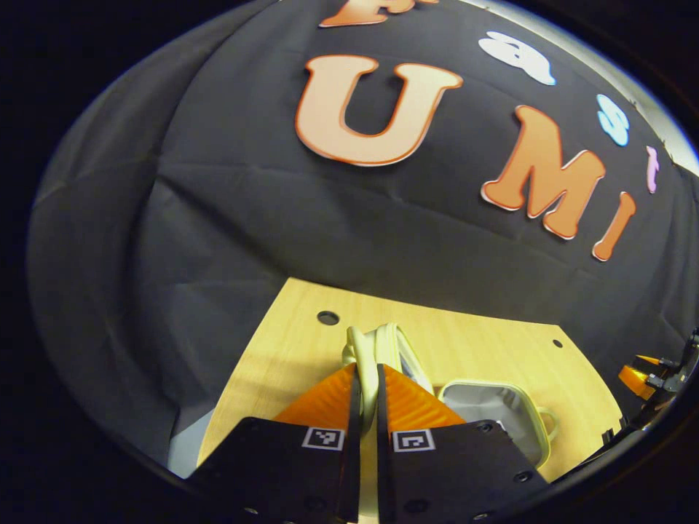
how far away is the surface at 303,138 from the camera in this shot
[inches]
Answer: About 16.9 in.
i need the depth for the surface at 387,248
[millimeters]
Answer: About 583 mm.
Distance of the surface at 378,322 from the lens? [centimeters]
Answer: About 60.2 cm.
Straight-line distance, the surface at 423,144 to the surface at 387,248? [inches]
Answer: About 12.0 in.
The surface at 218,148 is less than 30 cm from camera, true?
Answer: No.
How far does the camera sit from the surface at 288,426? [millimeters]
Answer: About 66 mm.
